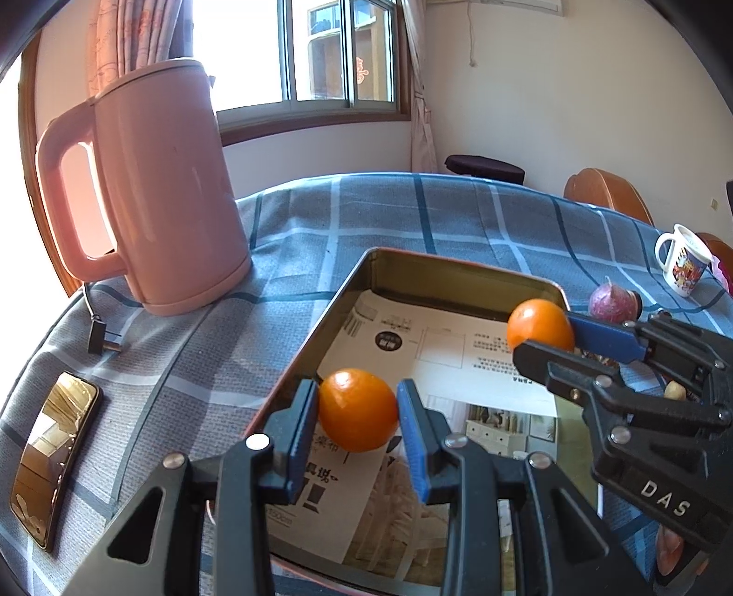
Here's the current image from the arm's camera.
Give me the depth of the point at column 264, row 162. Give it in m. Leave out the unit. 1.053
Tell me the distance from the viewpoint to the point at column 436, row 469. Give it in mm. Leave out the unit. 69
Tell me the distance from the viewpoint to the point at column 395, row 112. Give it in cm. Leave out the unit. 184.4
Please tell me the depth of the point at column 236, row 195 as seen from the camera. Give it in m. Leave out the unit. 0.993
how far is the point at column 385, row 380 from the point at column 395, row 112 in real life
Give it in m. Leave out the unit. 2.244
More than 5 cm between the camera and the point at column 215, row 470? yes
